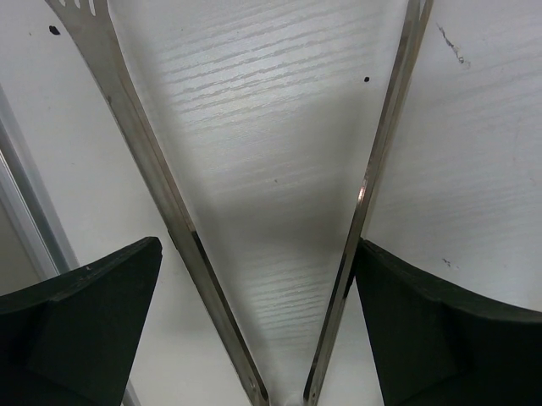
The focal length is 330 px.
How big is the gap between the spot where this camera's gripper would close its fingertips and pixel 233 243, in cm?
1.6

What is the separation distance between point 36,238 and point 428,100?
0.727ft

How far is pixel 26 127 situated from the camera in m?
0.16

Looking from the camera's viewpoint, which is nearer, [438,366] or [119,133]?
[438,366]

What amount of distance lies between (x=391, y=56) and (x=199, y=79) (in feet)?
0.26

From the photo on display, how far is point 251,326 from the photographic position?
0.17 meters

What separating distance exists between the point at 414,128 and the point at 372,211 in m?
0.04

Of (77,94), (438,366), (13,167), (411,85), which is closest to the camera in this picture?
(438,366)

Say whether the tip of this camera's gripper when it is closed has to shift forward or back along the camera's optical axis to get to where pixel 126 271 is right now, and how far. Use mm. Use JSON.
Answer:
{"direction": "back", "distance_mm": 32}

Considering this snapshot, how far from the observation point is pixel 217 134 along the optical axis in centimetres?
14.7

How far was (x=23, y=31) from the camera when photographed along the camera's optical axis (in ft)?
0.48

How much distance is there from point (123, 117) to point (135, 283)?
0.253 feet

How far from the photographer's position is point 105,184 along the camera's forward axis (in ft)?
0.53

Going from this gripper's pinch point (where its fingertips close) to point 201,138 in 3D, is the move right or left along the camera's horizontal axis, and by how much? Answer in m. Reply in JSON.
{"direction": "left", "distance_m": 0.024}

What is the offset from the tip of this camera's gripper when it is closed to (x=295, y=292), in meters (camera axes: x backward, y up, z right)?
(-0.014, -0.025, 0.019)

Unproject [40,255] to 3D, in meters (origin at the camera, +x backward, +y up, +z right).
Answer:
(-0.200, -0.029, -0.139)

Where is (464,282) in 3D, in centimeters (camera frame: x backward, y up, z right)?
(-15.0, -3.4, 9.0)

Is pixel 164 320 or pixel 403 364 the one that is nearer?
pixel 403 364

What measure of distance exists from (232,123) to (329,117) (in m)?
0.04

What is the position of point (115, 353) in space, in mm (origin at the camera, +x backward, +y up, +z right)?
(-109, -49, -51)

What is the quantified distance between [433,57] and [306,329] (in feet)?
0.44

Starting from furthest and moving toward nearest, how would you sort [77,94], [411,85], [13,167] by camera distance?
[13,167], [77,94], [411,85]

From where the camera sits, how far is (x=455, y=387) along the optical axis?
69 millimetres

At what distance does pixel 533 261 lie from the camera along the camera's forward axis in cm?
14.2

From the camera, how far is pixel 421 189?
0.462ft

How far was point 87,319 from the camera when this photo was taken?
0.304ft
